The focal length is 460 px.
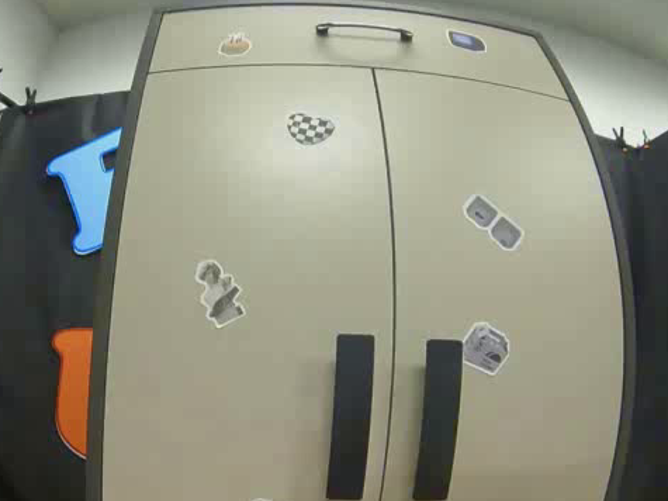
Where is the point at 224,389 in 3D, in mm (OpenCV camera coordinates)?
(-85, 123, 329)

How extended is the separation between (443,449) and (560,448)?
14.2 centimetres

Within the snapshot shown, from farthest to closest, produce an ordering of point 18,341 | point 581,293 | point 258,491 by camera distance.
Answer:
point 18,341 > point 581,293 > point 258,491

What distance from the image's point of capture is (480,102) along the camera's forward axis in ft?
1.521

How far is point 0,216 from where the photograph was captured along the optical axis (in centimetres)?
74.3

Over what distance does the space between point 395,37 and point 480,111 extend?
139 mm

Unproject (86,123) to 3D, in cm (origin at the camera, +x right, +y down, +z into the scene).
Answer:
(-52.9, -36.1, 88.4)

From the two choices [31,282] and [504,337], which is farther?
[31,282]

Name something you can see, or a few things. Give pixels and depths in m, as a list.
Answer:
- black vertical handle (352,415): 0.302 m
- thin handle (362,31): 0.477 m
- matching handle (436,420): 0.304 m

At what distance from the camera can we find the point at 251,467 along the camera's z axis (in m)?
0.310

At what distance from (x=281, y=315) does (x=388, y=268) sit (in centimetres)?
10.0

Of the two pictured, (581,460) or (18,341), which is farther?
(18,341)

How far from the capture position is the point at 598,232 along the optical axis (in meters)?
0.400

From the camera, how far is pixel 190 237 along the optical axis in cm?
36.6

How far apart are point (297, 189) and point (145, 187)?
0.135 metres

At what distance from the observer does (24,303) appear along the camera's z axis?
69.8 centimetres

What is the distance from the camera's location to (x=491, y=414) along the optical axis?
13.69 inches

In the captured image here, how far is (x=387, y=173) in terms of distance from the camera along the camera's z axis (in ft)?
1.341
